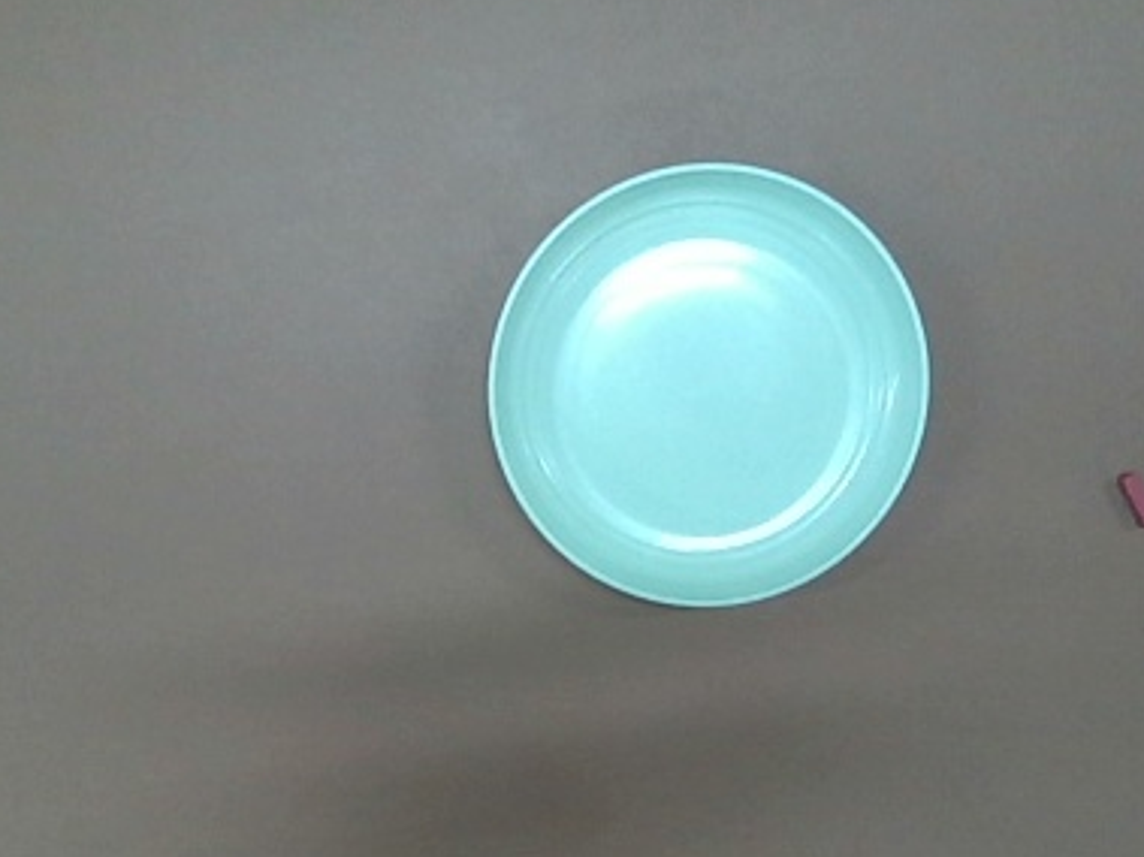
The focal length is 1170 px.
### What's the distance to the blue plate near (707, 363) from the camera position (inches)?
21.3 inches

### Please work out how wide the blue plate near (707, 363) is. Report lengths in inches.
7.7 inches

